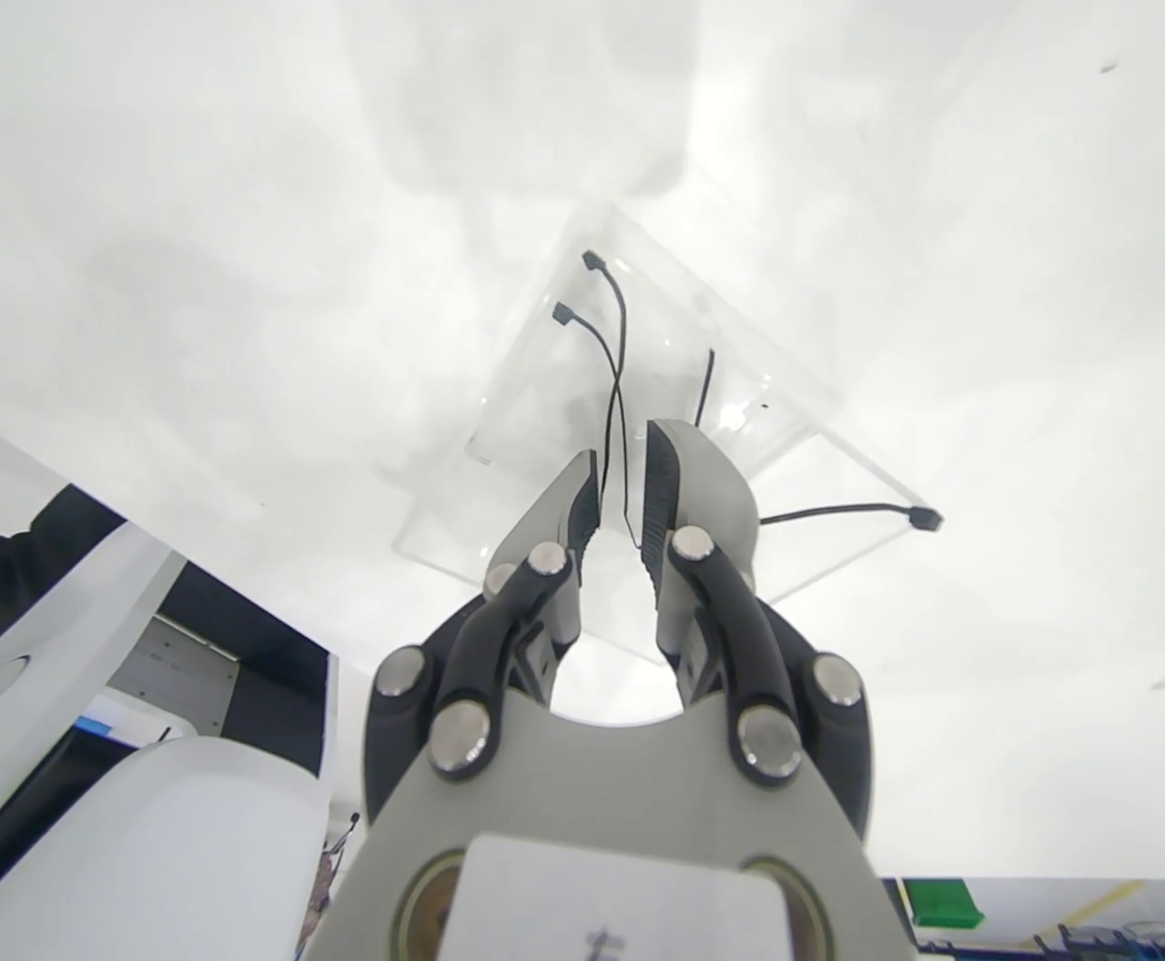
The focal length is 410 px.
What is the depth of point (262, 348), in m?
0.123
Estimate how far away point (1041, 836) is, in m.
0.348
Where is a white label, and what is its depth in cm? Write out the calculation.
Pixel: (528, 899)
Opposite edges: (455, 897), (783, 897)
Size in the image = 783 − 455 = 328 px
Actual size ≈ 3.4 cm
Distance from the camera = focal length × actual size ÷ size in the image = 410 × 3.4 ÷ 328 = 4.2 cm
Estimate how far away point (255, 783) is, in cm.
26.8
